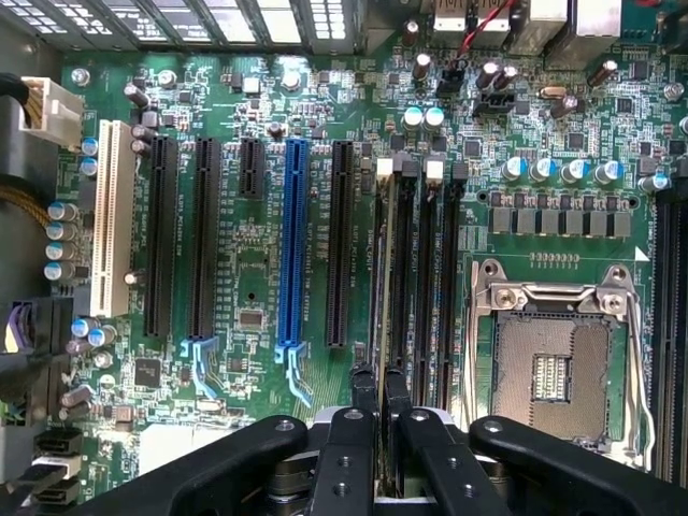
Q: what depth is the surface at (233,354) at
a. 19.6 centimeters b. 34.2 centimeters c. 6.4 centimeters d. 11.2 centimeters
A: a
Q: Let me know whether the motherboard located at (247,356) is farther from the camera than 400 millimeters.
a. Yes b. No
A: b
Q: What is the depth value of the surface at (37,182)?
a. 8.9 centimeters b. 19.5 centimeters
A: b
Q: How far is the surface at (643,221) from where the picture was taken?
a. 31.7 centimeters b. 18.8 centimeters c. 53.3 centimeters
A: b
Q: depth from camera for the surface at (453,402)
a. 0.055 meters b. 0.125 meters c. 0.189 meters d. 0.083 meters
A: c
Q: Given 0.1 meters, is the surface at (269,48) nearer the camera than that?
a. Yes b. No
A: b
